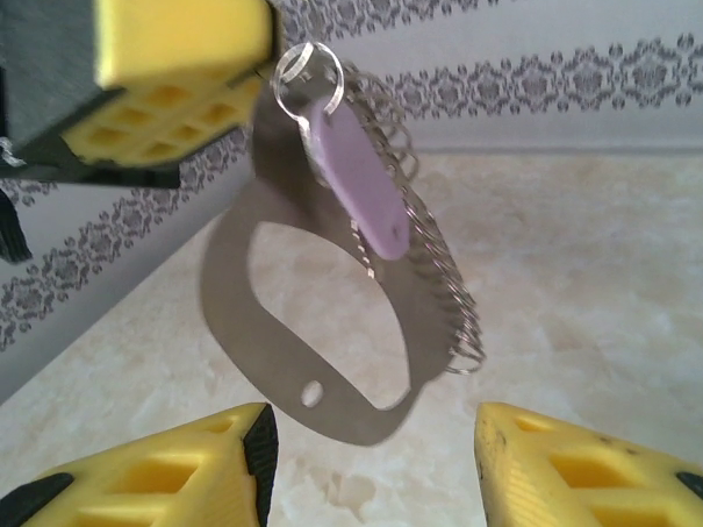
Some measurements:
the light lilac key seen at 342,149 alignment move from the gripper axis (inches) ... 0.3 to the left, 1.9 up
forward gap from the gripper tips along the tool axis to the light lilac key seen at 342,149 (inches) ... 1.5
